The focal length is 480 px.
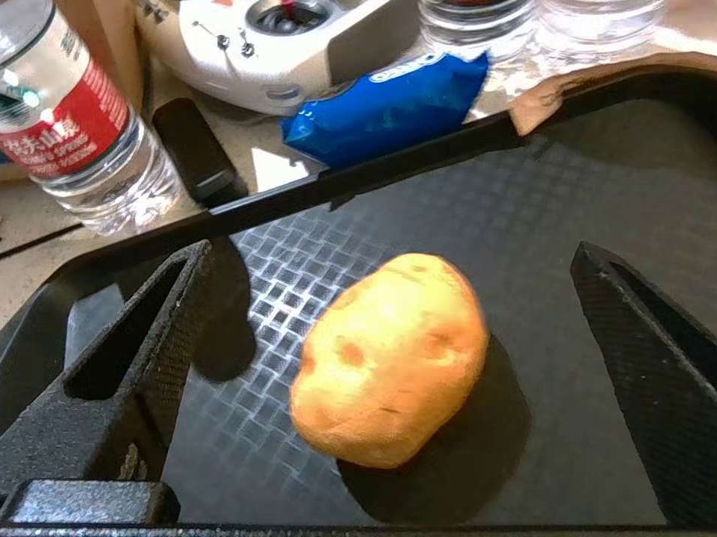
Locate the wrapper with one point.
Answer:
(384, 108)

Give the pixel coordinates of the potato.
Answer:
(390, 358)

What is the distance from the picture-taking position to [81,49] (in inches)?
8.87

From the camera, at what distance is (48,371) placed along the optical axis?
0.795 feet

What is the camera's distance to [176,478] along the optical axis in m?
0.213

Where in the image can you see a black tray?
(548, 201)

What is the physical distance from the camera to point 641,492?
0.587ft

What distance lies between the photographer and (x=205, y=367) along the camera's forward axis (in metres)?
0.235

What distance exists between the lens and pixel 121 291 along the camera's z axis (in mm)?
265

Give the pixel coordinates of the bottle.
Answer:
(48,112)
